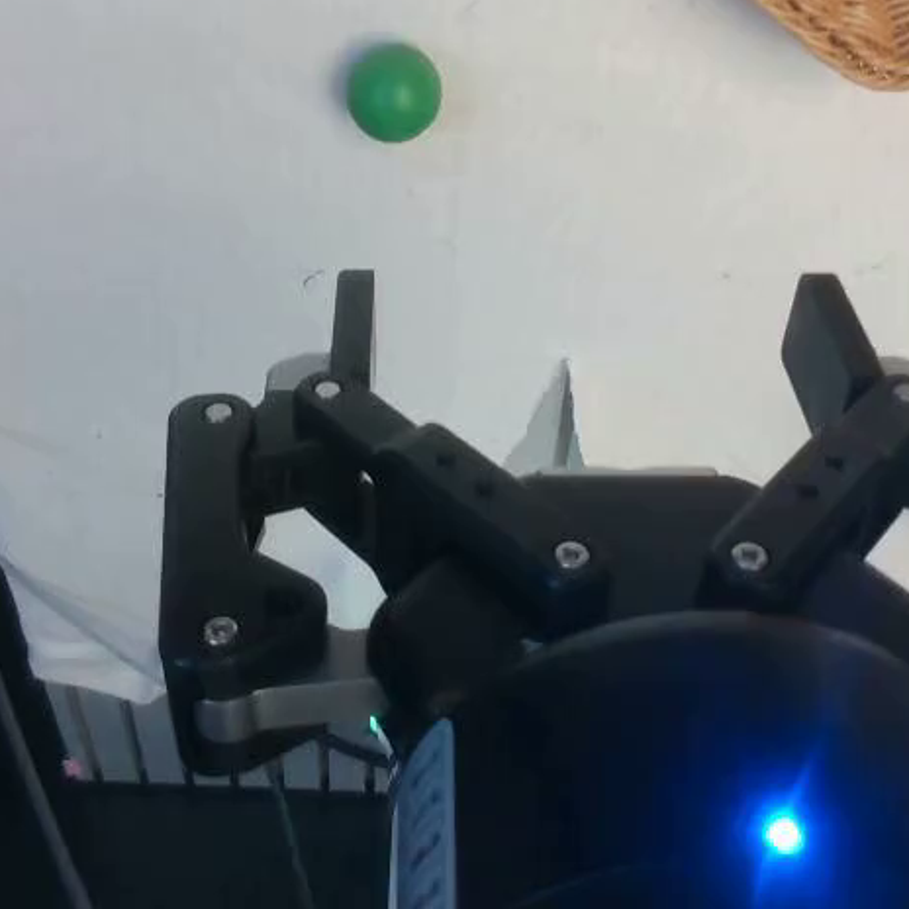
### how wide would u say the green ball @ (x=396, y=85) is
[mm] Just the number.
41

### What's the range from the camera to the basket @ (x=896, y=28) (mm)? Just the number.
493

